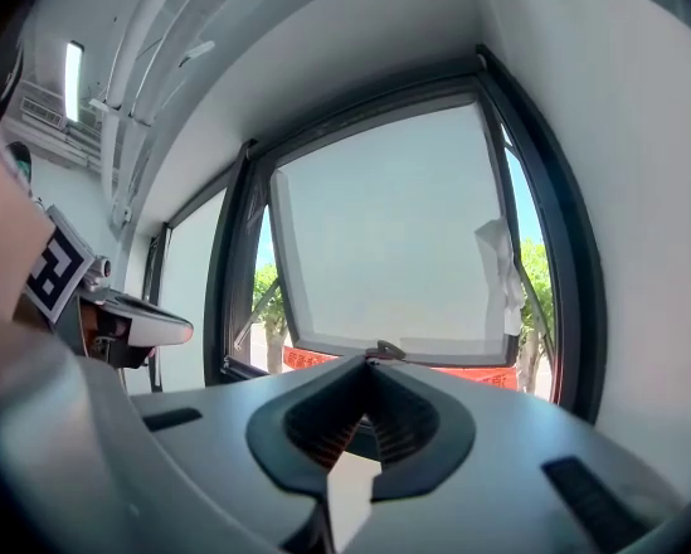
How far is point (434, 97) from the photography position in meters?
0.331

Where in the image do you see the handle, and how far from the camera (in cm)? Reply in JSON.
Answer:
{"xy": [388, 349], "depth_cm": 59.6}

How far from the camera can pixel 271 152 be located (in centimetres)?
57.7

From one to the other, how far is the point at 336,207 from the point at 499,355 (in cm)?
68.5

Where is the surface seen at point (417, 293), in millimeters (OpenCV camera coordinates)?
(210, 53, 537)

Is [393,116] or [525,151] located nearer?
[525,151]

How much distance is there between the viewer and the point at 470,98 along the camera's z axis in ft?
1.037

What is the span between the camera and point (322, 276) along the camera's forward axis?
691mm

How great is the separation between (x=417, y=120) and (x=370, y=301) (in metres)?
0.586

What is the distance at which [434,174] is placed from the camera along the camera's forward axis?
442 millimetres

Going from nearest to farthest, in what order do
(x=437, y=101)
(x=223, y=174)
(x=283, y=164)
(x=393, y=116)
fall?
(x=437, y=101) → (x=393, y=116) → (x=283, y=164) → (x=223, y=174)

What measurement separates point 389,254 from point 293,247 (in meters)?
0.383

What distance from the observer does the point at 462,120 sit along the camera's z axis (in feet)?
1.194

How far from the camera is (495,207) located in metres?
0.382

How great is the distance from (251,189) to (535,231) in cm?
88.5

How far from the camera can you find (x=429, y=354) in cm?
54.8

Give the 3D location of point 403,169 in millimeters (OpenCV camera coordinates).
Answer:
(164, -311, 481)

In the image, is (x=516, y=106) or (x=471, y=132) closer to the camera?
(x=516, y=106)
